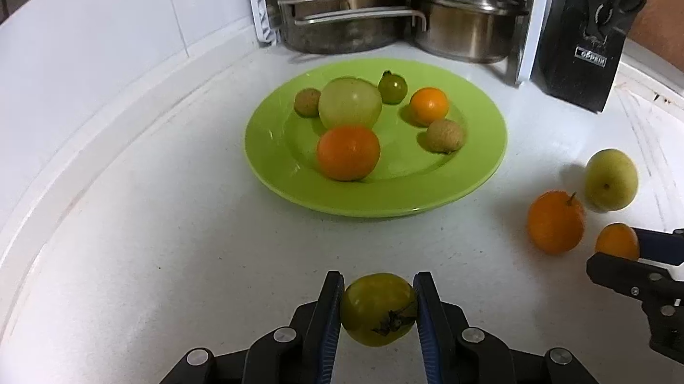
**Question:** In which direction, leftward or rightward from the camera, would a sideways sweep of the orange at (x=348, y=150) bring it into contact with the black knife block at (x=578, y=66)?
**Answer:** Rightward.

**Question:** Suppose the wrist-camera picture is spun 180 degrees. Of the orange at (x=348, y=150) or the black knife block at (x=578, y=66), which ends up closer to the image's top?
**Answer:** The orange.

**Question:** If the orange at (x=348, y=150) and the black knife block at (x=578, y=66) got mixed up and traded places, where would the black knife block at (x=578, y=66) sit relative to the orange at (x=348, y=150) afterward, left or right?
**Answer:** Left.

